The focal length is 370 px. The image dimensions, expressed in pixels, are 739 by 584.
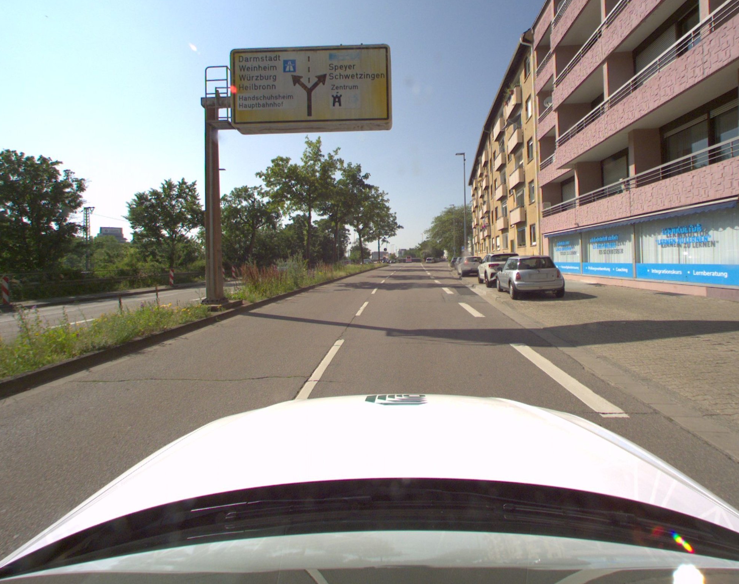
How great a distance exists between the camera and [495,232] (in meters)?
36.6

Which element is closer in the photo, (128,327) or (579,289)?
(128,327)

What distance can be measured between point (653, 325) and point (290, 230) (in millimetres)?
62063

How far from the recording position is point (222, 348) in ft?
21.5

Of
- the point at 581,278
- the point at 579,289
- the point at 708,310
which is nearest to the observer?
the point at 708,310

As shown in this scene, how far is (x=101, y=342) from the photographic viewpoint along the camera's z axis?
20.2ft

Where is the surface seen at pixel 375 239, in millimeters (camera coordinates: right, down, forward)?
(1230, -9508, 65951)

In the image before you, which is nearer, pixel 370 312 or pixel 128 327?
pixel 128 327

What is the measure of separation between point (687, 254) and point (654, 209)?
178cm

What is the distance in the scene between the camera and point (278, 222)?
1903 inches

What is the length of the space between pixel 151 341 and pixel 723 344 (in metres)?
9.47

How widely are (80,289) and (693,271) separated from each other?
27.4 meters

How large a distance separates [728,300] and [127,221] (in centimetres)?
3438

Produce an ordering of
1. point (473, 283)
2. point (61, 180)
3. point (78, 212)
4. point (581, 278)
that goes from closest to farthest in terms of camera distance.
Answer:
point (581, 278), point (473, 283), point (78, 212), point (61, 180)

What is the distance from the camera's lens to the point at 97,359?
5854 mm

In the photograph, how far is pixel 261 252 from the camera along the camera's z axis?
172ft

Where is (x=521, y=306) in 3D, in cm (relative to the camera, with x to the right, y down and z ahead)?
(450, 41, 1067)

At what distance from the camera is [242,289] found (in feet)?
46.9

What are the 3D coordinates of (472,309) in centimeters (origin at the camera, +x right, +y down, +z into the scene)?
(305, 48, 1069)

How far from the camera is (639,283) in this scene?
492 inches

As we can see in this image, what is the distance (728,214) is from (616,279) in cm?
535

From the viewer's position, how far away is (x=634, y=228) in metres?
12.4

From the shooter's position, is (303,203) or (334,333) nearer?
(334,333)
